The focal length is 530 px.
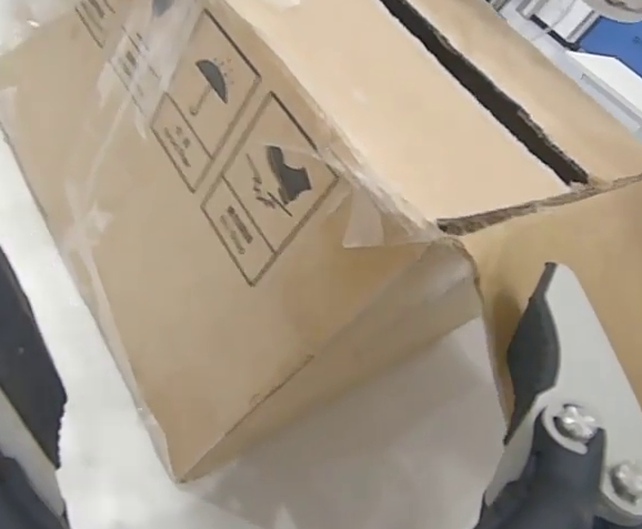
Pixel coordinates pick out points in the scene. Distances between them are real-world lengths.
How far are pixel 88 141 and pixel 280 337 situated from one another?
0.123 m

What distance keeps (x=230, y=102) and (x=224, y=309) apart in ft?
0.227

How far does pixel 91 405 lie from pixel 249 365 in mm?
85

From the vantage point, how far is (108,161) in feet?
0.679

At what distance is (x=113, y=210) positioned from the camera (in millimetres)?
210

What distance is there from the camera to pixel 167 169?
185 millimetres

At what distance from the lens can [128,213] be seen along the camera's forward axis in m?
0.205

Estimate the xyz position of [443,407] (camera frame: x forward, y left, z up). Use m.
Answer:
(0.339, -0.074, -0.087)

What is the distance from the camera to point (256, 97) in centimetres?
15.5

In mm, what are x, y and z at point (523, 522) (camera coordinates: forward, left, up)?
(76, -27, -35)

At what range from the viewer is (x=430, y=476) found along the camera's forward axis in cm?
30.1

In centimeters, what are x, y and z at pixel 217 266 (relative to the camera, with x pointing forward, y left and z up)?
(17.9, 3.5, -0.1)

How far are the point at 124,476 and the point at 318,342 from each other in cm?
11.1

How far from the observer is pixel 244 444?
8.98 inches

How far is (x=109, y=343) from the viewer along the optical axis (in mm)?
231

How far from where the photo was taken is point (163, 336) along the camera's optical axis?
20.4 cm
